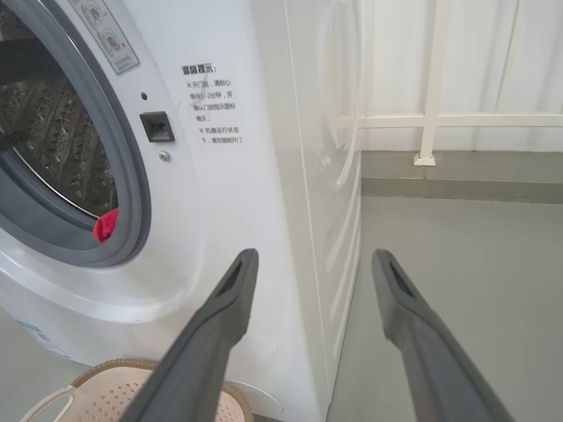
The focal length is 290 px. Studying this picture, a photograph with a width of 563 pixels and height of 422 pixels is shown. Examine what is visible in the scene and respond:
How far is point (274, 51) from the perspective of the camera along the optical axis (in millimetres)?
160

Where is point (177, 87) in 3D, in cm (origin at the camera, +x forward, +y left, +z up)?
(17.3, 6.1, 7.3)

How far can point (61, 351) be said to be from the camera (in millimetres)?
560

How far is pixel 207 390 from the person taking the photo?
62 mm

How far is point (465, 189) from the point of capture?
0.82m

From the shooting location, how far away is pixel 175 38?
15.8cm

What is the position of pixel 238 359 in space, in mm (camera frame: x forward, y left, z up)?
(337, 50, -173)

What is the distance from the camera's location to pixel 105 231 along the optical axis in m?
0.35

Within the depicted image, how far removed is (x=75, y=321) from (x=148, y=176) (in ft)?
1.06

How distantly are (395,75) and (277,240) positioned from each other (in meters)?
0.84

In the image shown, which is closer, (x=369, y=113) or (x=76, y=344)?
(x=76, y=344)

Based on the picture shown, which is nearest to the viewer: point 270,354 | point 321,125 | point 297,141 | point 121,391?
point 297,141

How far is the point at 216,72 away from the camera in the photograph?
0.16m

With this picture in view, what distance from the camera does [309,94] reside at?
219mm

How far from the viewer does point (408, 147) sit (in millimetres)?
975

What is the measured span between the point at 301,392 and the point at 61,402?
12.74 inches

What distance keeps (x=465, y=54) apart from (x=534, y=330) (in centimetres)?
73.5

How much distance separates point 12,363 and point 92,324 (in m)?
0.41

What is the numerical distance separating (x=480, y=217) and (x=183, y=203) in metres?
0.82

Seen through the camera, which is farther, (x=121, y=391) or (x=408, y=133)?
(x=408, y=133)

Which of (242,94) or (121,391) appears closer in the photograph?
(242,94)

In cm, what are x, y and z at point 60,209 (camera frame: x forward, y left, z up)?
(43.1, 32.0, 0.2)

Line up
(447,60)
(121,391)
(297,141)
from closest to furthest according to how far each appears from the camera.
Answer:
(297,141), (121,391), (447,60)
